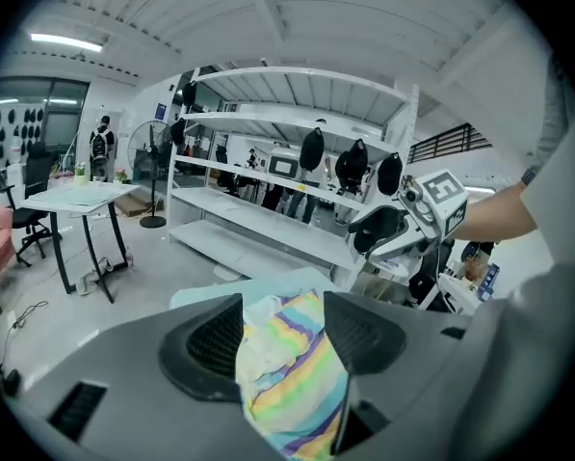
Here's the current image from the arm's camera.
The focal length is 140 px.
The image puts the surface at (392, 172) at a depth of 0.71 m.
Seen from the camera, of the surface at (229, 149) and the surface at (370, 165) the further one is the surface at (229, 149).
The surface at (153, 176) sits 1.44 m from the camera.
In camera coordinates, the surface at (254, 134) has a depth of 1.43 m.
